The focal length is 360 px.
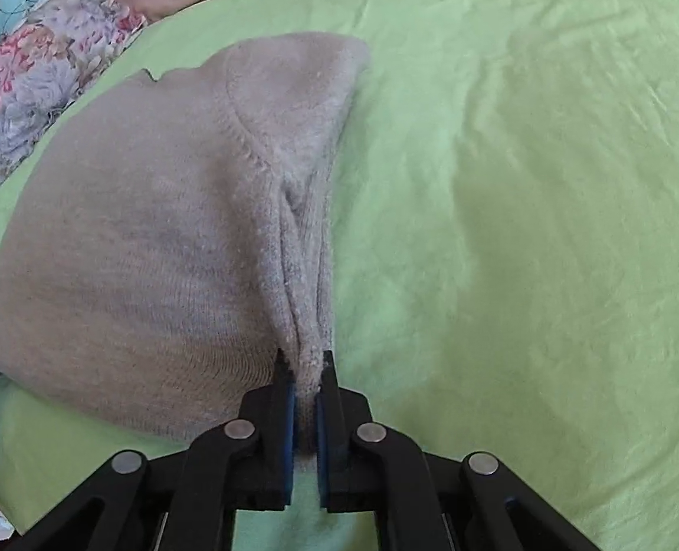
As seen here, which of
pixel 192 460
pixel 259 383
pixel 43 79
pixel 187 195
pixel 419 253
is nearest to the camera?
pixel 192 460

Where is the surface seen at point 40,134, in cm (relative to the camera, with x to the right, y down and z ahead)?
(-51.7, -24.9, 43.7)

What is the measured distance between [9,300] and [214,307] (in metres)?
0.139

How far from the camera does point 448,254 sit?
0.158 metres

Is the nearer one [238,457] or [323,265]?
[238,457]

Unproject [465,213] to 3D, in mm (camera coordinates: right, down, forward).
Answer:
(62, -30, 168)

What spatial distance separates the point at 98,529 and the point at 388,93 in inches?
10.69

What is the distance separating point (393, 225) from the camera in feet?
0.573

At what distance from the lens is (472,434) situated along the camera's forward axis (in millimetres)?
109

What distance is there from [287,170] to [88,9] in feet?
2.395

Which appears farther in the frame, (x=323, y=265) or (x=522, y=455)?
(x=323, y=265)

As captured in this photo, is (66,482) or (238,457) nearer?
(238,457)

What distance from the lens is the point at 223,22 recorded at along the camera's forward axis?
390mm

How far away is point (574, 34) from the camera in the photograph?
222 millimetres

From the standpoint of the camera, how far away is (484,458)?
0.227 feet

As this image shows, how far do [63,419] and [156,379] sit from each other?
8.5 centimetres

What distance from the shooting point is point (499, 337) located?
0.126 m

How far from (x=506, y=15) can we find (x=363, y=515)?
40.4cm

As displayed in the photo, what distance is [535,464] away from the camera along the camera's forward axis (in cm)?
9.1

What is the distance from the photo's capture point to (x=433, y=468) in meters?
0.073

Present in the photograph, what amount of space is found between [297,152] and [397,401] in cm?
10.9

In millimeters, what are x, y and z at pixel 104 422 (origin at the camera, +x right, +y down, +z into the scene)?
(-110, 72, 136)

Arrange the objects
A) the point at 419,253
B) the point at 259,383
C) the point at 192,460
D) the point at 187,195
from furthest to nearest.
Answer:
the point at 419,253 > the point at 187,195 > the point at 259,383 > the point at 192,460
